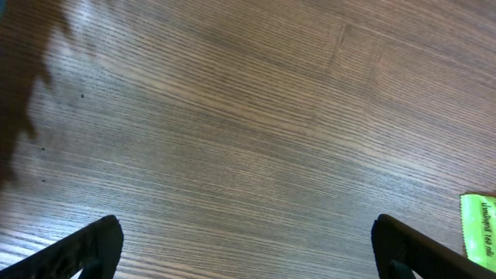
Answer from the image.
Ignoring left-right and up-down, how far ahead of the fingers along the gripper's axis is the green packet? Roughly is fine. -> Around 11 centimetres to go.
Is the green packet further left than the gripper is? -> No.
